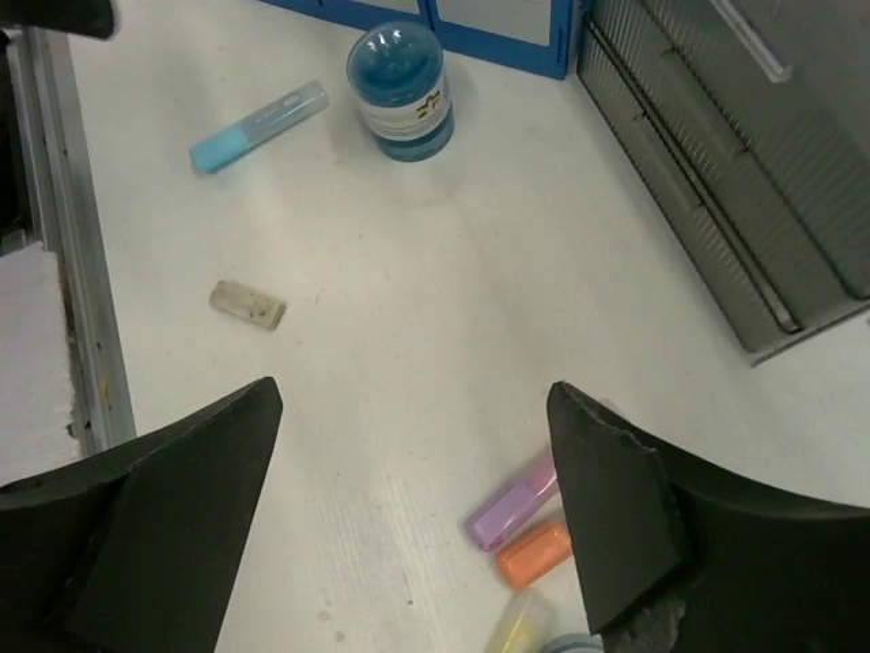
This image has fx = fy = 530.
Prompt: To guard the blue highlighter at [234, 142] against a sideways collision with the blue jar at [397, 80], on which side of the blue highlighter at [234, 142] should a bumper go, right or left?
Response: Right.

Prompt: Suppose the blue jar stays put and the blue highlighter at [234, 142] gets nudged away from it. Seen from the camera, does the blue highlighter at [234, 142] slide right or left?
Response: Left.

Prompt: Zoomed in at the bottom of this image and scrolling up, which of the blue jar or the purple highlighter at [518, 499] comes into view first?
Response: The purple highlighter.

